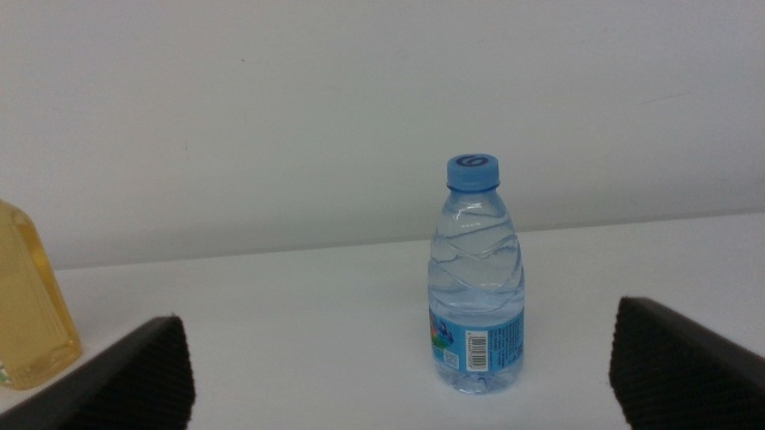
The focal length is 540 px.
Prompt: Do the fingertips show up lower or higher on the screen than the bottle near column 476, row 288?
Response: lower

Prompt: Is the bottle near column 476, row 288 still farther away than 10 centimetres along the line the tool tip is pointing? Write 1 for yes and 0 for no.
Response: 1

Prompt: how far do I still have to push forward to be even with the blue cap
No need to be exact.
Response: 20 centimetres

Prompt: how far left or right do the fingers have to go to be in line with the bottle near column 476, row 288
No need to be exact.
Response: 5 centimetres to the right

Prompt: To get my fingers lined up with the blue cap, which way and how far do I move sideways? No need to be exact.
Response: 5 centimetres to the right

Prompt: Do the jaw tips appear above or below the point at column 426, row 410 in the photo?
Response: above

